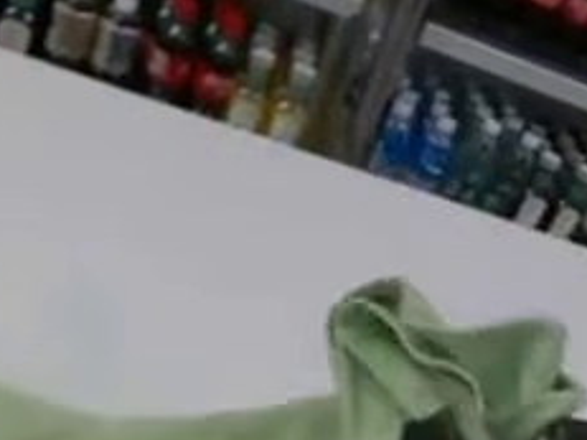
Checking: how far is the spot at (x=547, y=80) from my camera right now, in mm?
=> 1371 millimeters
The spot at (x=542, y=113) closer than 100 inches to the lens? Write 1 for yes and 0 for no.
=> 1
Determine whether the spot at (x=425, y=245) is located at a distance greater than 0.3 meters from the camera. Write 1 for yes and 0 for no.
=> 1
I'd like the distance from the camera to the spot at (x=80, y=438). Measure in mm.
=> 314 millimeters
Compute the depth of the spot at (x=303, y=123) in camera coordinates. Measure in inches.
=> 56.0 inches
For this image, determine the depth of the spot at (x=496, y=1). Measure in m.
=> 1.358 meters
